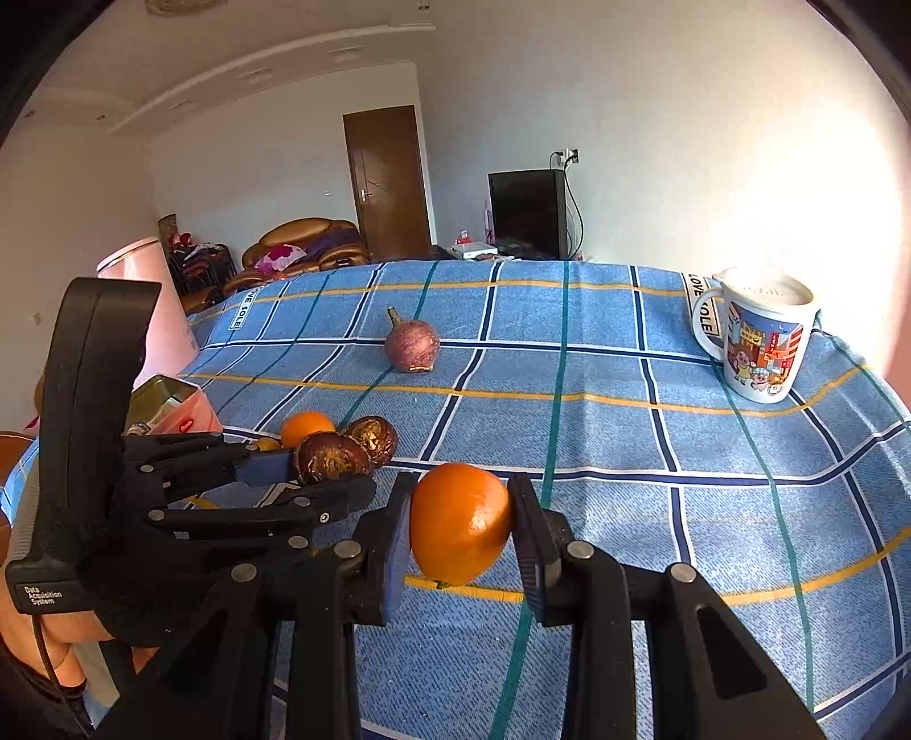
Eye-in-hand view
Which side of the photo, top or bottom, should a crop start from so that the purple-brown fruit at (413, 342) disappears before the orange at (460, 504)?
top
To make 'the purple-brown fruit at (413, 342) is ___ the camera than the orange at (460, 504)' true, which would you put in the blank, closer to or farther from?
farther from
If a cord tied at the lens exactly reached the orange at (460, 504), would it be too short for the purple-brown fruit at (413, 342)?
yes
